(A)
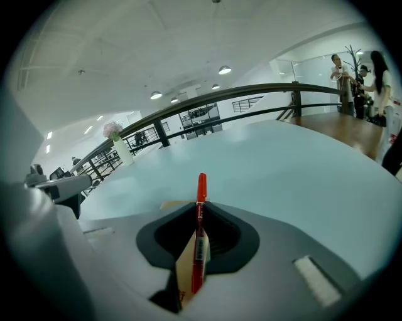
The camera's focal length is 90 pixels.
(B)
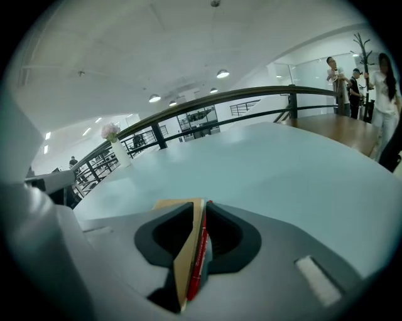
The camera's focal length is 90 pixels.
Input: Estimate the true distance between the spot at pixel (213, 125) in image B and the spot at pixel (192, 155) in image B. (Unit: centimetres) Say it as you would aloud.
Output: fifty-one centimetres
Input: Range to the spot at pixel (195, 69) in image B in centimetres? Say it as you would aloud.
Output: three hundred eighty-three centimetres
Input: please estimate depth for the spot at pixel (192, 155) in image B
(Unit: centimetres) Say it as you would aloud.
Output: forty-one centimetres
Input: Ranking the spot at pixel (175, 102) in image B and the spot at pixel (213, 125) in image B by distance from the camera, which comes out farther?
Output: the spot at pixel (175, 102) in image B
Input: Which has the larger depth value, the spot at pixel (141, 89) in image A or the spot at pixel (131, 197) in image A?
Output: the spot at pixel (141, 89) in image A
